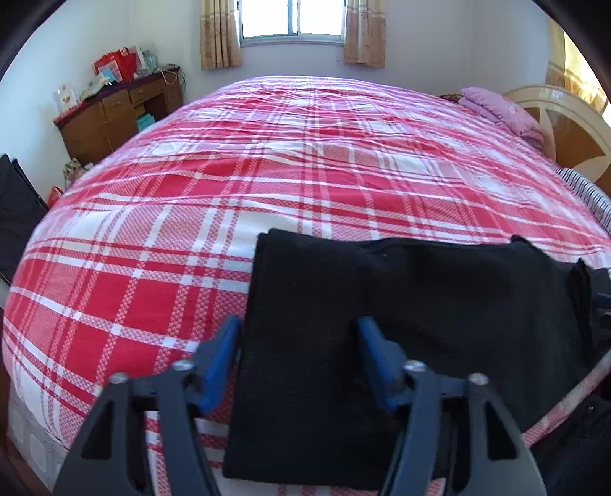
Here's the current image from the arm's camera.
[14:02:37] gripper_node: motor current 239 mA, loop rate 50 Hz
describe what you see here two gripper arms reach toward a piece of black clothing laid out on a bed with a red and white plaid sheet, with a wooden desk and a curtained window behind.
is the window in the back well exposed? no, it's blown out
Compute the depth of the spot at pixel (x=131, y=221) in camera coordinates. 0.145 m, roughly.
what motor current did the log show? the log showed a motor current of 239 mA.
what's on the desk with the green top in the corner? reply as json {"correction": "the desk is brown wood, not green-topped", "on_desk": "a red bag and some other clutter"}
